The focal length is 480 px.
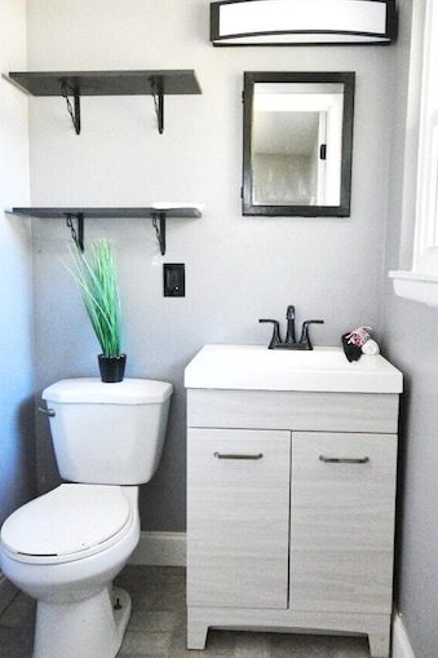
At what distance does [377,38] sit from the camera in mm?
1588

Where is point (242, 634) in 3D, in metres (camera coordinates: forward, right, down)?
(1.56, 0.08, 0.99)

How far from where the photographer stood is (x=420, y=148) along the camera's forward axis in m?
1.46

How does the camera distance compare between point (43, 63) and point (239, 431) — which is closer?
point (239, 431)

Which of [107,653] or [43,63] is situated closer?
[107,653]

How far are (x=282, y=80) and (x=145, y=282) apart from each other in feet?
2.94

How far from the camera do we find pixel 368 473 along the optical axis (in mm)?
1394

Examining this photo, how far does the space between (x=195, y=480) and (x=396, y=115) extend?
1.40 metres

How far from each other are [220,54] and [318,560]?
1.75m

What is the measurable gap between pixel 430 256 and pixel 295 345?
60 centimetres

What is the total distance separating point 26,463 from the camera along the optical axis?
6.17 feet

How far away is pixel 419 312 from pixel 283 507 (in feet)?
2.29

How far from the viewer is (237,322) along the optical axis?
1843mm

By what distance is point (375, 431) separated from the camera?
4.53ft

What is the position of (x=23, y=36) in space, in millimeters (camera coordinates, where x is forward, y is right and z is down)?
(1812, -719, -1091)

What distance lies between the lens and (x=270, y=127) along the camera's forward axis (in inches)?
68.3

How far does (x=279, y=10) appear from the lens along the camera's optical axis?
160 cm

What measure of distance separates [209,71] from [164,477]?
1560mm

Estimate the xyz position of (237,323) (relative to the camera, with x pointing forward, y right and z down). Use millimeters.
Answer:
(1844, 78, -22)

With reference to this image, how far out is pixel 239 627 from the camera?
1503 mm

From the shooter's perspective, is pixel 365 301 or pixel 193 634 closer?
pixel 193 634
